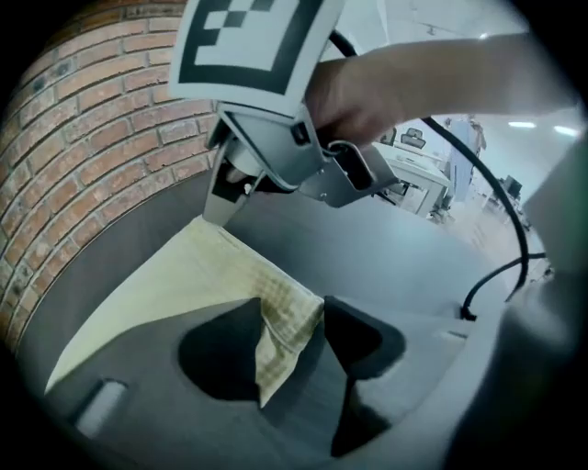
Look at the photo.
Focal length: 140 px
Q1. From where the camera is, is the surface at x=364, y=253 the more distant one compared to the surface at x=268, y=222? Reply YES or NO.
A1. NO.

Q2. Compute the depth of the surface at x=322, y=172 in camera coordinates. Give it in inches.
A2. 3.6

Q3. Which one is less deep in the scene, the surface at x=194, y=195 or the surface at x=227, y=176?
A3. surface at x=227, y=176

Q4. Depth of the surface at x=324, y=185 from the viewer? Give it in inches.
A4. 4.0

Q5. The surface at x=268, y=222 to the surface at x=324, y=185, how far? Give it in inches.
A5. 4.4

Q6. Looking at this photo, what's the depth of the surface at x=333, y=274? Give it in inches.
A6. 5.3

